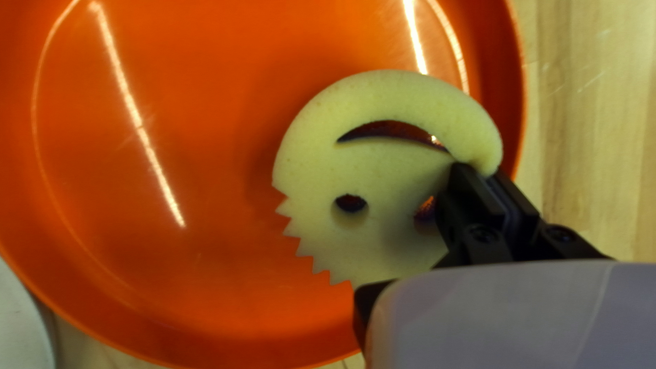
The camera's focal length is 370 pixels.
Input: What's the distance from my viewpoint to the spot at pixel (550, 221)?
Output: 23.8 cm.
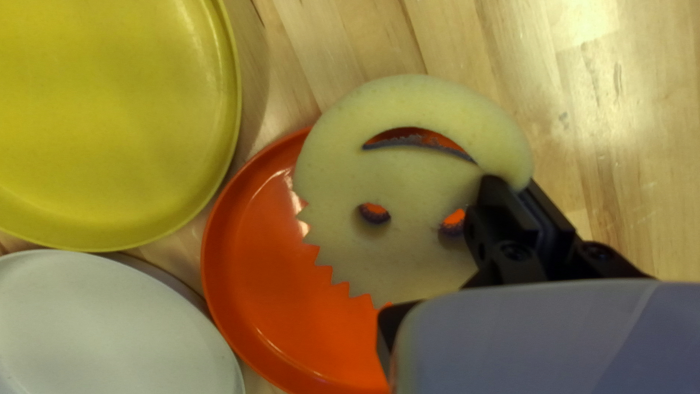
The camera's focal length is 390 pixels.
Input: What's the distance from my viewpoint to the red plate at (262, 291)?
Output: 30.2 cm.
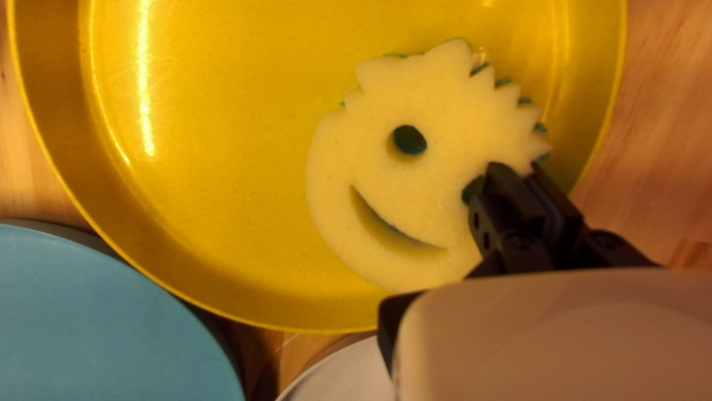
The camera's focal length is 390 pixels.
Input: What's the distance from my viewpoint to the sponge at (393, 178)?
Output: 15.8 cm.
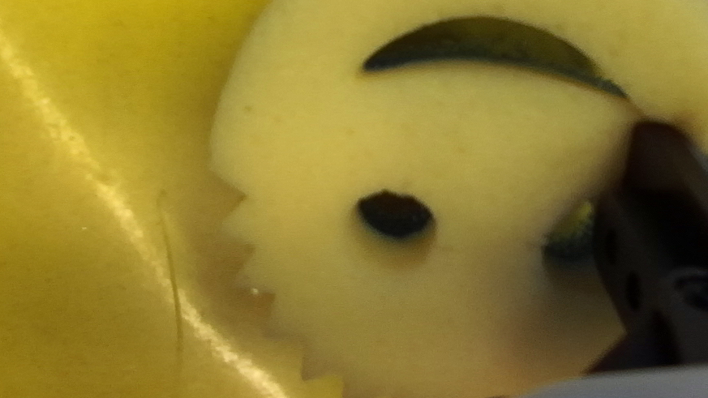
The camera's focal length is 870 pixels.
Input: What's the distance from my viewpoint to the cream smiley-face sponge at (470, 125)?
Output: 14.9 cm.
